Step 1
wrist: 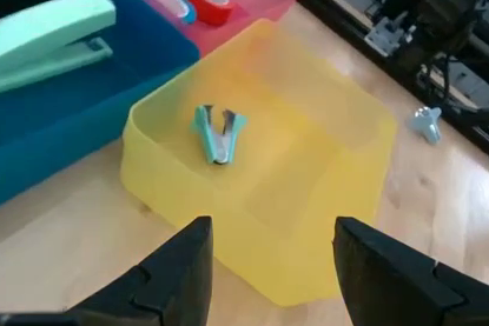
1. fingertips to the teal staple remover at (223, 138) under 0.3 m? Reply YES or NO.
YES
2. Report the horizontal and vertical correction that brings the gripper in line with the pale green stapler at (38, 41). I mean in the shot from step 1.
left by 0.157 m, up by 0.044 m
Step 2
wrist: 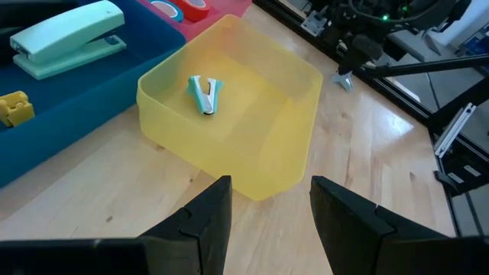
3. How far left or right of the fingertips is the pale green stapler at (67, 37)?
left by 0.198 m
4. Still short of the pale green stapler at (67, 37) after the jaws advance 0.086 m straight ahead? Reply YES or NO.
YES
